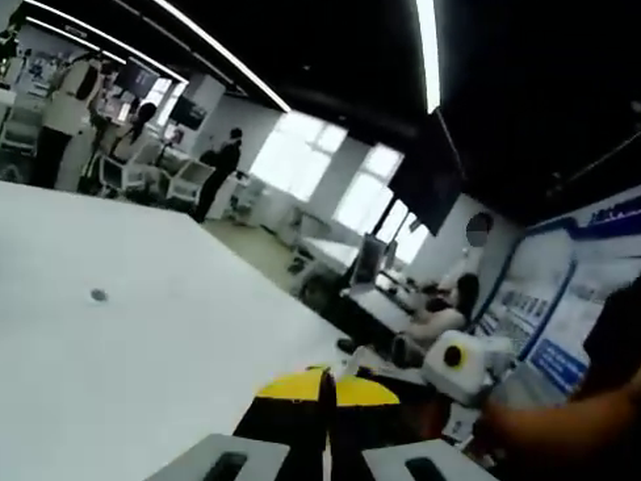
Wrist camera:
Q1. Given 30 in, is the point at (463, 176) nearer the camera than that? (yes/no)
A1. No.

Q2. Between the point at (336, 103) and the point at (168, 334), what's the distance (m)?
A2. That's roughly 4.762 m.

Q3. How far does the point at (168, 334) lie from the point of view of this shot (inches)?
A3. Around 18.8 in.

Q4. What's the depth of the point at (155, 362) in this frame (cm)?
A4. Roughly 39.1 cm from the viewpoint.

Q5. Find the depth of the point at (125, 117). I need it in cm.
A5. Approximately 236.9 cm.

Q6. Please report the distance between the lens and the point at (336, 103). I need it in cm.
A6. The depth is 443.6 cm.

